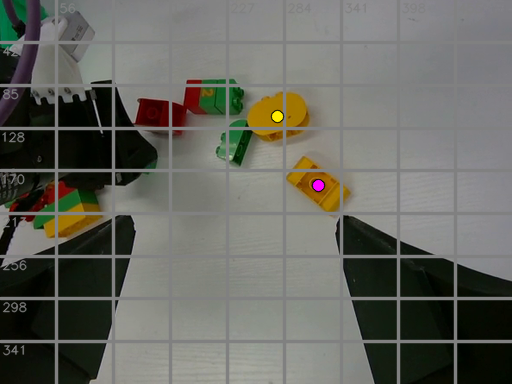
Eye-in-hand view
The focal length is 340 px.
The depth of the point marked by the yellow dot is 353 millimeters.
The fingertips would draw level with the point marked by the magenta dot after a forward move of 140 millimeters.
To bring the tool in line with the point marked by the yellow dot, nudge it right.
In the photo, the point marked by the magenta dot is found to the right of the gripper.
